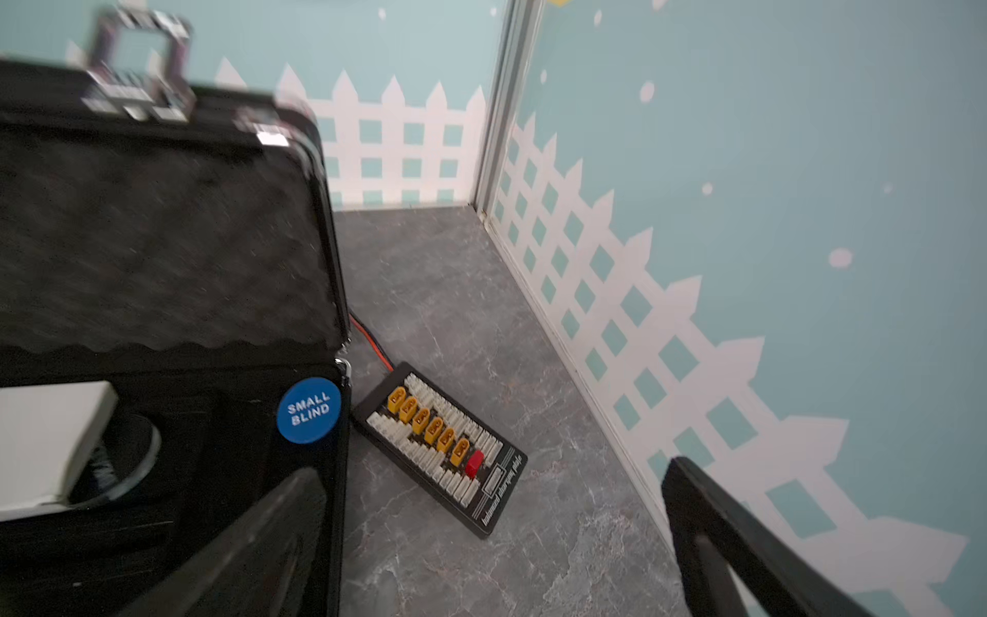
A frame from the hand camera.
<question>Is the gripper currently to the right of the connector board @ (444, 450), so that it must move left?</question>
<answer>yes</answer>
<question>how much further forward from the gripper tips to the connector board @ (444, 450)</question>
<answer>Around 0.164 m forward.</answer>
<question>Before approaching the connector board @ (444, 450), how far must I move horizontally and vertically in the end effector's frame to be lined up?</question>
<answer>Shift 0.040 m left and 0.170 m down.</answer>
